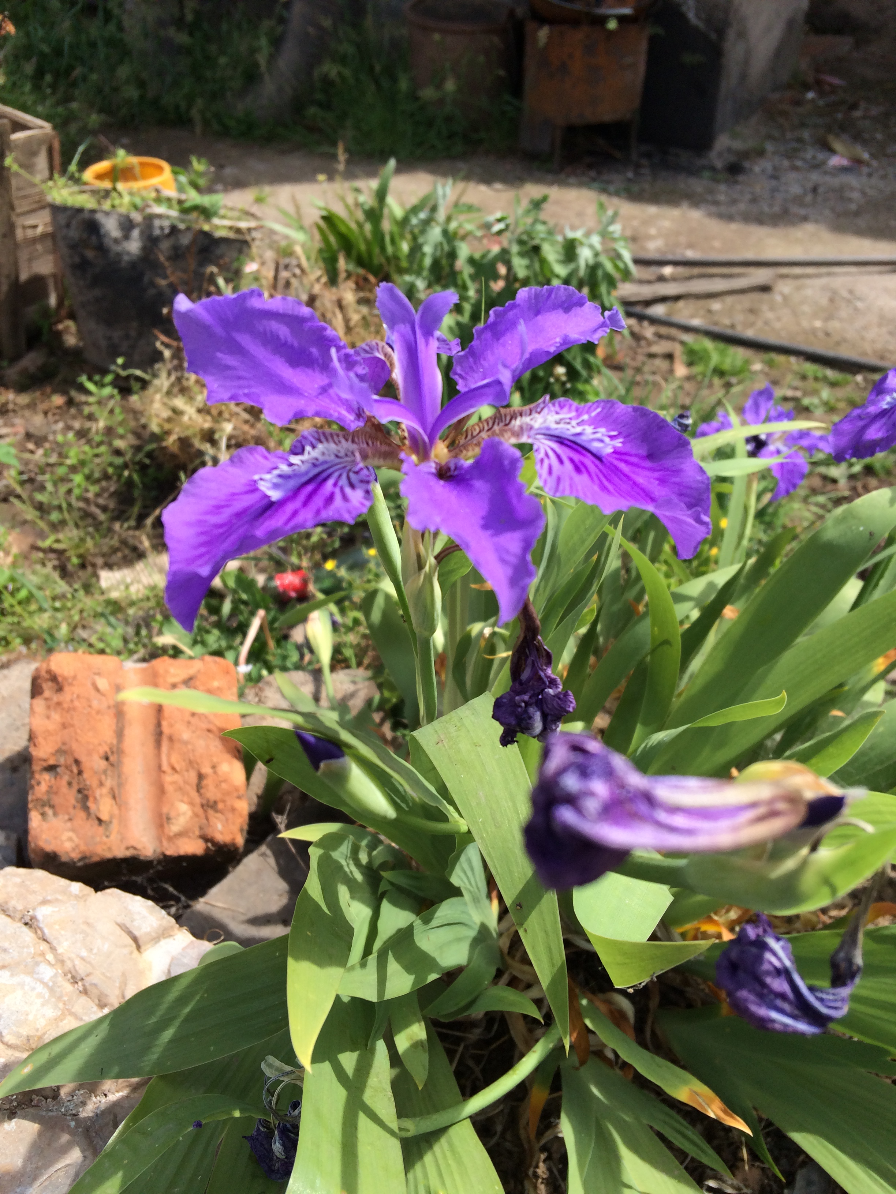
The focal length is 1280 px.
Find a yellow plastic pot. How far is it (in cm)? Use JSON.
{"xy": [133, 175], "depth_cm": 197.1}
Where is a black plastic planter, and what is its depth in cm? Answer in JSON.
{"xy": [135, 276], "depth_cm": 168.5}
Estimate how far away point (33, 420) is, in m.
1.698
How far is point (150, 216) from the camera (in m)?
1.655
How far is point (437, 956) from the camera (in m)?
0.817
